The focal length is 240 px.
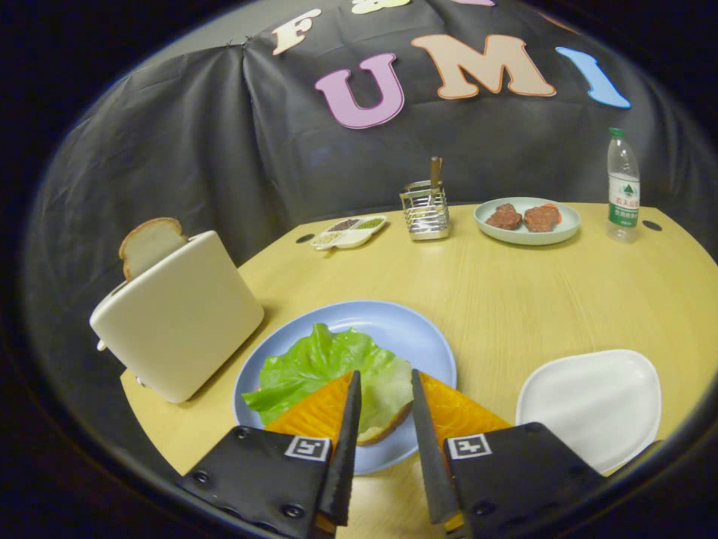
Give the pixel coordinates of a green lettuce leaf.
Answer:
[314, 367]

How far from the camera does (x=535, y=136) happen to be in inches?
18.72

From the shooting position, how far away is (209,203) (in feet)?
2.664

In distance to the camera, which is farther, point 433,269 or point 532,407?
point 433,269

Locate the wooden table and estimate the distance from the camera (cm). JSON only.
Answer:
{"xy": [504, 292], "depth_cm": 25.7}

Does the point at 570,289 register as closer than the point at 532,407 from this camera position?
No

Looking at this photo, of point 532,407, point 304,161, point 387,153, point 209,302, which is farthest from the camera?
point 304,161

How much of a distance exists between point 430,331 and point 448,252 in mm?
220

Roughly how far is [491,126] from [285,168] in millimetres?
805

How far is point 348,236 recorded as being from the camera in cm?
57.3

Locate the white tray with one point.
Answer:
[590, 408]

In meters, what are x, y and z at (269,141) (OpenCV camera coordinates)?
(-0.408, -0.633, 0.882)

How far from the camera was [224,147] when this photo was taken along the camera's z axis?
2.598 feet

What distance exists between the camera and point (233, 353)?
1.038 ft

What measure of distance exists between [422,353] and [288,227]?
39.41 inches

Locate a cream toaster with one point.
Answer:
(179, 329)

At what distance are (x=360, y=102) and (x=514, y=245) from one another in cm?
75.7

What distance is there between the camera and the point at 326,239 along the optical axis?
1.965ft

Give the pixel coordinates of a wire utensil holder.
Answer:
[425, 209]

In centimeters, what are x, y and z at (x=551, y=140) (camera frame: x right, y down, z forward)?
(54.1, -45.4, 45.0)

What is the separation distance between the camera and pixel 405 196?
436 millimetres

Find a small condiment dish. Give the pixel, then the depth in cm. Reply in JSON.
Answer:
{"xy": [349, 232], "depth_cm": 59.3}

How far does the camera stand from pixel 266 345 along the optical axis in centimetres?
25.7
